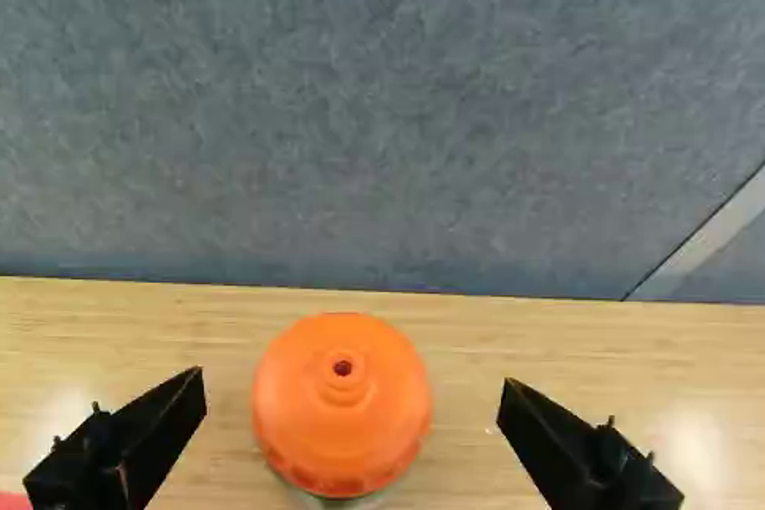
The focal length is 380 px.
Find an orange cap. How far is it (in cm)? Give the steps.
Pixel: (340, 398)
Edges: (341, 313), (341, 501)
Apparent size = 501 - 313 = 188 px
Real size ≈ 6.8 cm
Distance = focal length × real size / apparent size = 380 × 6.8 / 188 = 13.7 cm
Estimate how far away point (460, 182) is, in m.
0.324
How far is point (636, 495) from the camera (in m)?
0.106
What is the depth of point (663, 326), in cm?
39.6
